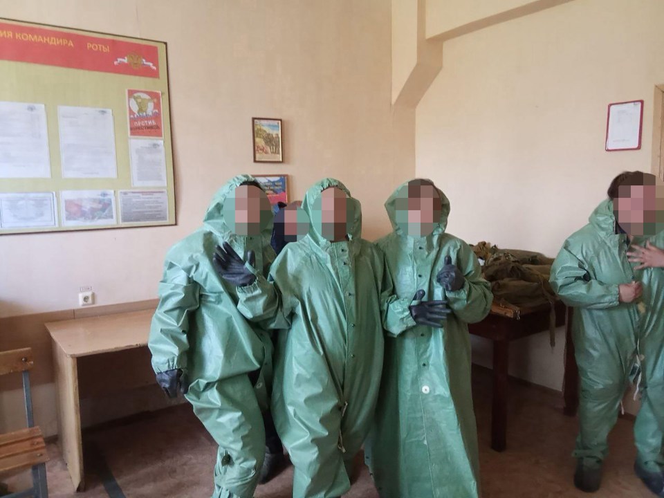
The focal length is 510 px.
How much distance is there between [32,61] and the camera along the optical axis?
8.47 ft

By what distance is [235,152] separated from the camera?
327 centimetres

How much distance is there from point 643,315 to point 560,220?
110cm

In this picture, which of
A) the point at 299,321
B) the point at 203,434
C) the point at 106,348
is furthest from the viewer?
the point at 203,434

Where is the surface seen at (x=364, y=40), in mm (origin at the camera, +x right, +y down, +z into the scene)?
(239, -1550, 3812)

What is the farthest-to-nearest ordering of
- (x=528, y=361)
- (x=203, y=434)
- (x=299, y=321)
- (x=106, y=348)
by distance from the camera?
(x=528, y=361) → (x=203, y=434) → (x=106, y=348) → (x=299, y=321)

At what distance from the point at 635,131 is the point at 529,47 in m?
0.89

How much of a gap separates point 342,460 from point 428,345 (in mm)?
531

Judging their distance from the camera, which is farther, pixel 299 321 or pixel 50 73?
pixel 50 73

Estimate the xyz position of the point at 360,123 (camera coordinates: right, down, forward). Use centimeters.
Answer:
(21, -95, 386)

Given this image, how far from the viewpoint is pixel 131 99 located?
2.86 metres

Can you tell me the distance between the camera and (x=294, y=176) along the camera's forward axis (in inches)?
140

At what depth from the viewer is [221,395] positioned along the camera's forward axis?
1.83 metres

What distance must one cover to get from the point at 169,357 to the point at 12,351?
2.57 feet

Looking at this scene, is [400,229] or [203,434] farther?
[203,434]

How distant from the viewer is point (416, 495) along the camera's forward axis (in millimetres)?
1968

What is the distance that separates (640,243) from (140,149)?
8.45ft

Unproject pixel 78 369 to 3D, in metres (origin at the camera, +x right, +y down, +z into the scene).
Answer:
(-1.38, 0.66, 2.79)

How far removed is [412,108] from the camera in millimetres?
4113

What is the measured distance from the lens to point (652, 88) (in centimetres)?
272

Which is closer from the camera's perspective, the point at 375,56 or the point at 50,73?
the point at 50,73

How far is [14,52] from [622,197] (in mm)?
2895

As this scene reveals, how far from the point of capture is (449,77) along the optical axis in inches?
150
